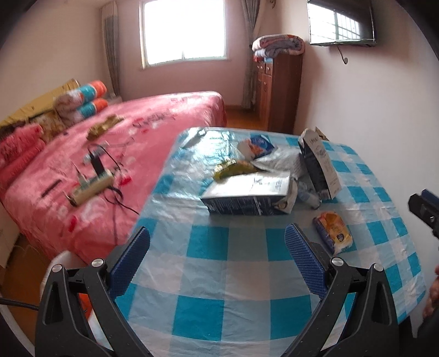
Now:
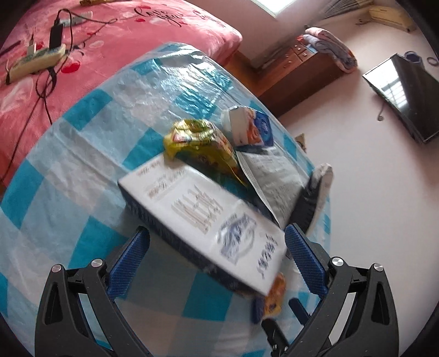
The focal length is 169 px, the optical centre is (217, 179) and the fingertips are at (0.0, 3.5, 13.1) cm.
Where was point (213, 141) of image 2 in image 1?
[235, 163]
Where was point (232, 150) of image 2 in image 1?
[248, 162]
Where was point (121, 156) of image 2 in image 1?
[196, 195]
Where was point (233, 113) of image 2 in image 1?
[239, 147]
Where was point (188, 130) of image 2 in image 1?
[221, 166]
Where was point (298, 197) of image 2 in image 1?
[299, 159]
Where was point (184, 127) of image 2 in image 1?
[218, 167]
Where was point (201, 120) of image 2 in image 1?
[225, 160]
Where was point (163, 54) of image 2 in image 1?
[182, 143]
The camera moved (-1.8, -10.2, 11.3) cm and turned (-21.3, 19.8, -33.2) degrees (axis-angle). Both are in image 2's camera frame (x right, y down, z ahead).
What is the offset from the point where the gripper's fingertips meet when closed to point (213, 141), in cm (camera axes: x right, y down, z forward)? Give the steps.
In image 1: (235, 163)
Lens distortion: small
Without the rotation = (235, 163) rotated by (21.3, -19.8, 33.2) degrees = (204, 93)
Shift in y = 93 - 141 = -48 px
Pixels from centre = 93 - 179 = -86 px
Depth = (focal length × move down - pixels from centre × move ahead) / shift = (169 × (-10.2) - (-86) × 11.3) / (-48) = (-1723.8 - (-971.8)) / (-48) = -752 / (-48) = 15.7 cm
Right of the camera = (x - centre x) × depth / focal length = (213 - 217) × 15.7 / 169 = -0.4 cm
Down from the camera = (y - centre y) × depth / focal length = (141 - 179) × 15.7 / 169 = -3.5 cm
Offset = (right, down, depth) - fingertips = (-0.4, -3.5, 15.7) - (0.0, 3.5, 13.1) = (-0.4, -7.0, 2.6) cm
Between the fingers? no
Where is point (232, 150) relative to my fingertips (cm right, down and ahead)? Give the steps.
In image 1: (248, 162)
Lens distortion: small
Without the rotation = (248, 162) rotated by (21.3, -19.8, 33.2) degrees = (216, 102)
Shift in y = 102 - 150 = -48 px
Pixels from centre = 102 - 179 = -77 px
Depth = (focal length × move down - pixels from centre × move ahead) / shift = (169 × (-10.2) - (-77) × 11.3) / (-48) = (-1723.8 - (-870.1)) / (-48) = -853.7 / (-48) = 17.8 cm
Right of the camera = (x - centre x) × depth / focal length = (232 - 217) × 17.8 / 169 = 1.6 cm
Down from the camera = (y - centre y) × depth / focal length = (150 - 179) × 17.8 / 169 = -3.1 cm
Offset = (right, down, depth) - fingertips = (1.6, -3.1, 17.8) - (0.0, 3.5, 13.1) = (1.6, -6.6, 4.7) cm
Between the fingers? no
